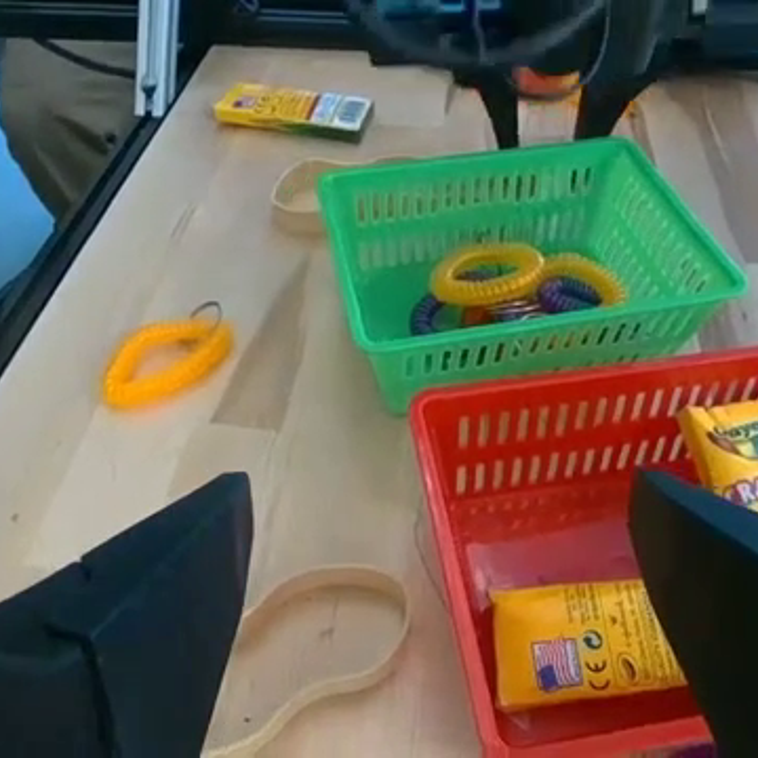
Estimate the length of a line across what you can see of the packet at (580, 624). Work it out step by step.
True span ≈ 3.3 cm
Opposite edges: (575, 583), (591, 698)
Apparent span = √((591 − 575)² + (698 − 583)²) = 116 px
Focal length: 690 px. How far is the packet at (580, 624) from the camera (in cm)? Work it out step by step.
Depth = focal length × true span ÷ apparent span = 690 × 3.3 ÷ 116 = 19.6 cm
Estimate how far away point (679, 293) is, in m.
0.289
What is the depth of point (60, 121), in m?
0.943
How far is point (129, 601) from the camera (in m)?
0.064
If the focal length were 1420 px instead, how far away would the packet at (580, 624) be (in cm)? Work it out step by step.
Depth = focal length × true span ÷ apparent span = 1420 × 3.3 ÷ 116 = 40.4 cm
